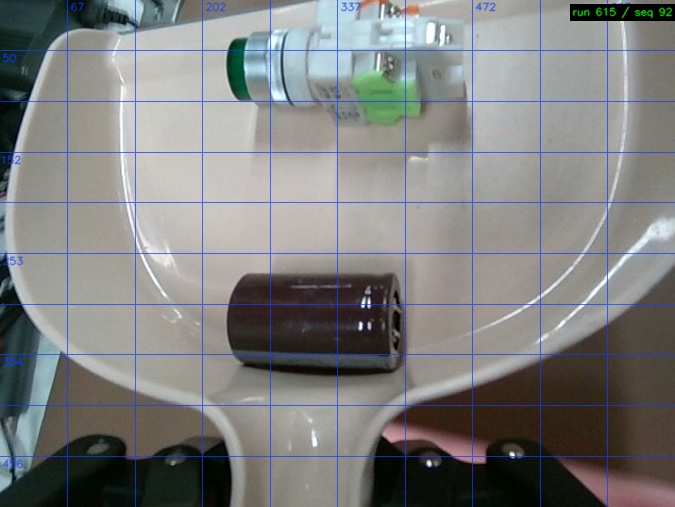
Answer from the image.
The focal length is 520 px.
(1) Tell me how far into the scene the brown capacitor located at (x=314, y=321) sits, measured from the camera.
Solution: 13.6 cm
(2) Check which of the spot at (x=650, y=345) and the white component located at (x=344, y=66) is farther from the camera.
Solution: the spot at (x=650, y=345)
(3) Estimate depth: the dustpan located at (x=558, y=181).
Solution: 15.3 cm
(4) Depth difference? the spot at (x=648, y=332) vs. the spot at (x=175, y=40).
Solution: 12.7 cm
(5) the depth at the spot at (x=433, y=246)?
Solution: 16.1 cm
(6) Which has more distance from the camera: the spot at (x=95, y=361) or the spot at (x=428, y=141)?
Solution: the spot at (x=428, y=141)
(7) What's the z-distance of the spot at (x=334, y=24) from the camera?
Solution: 15.3 cm
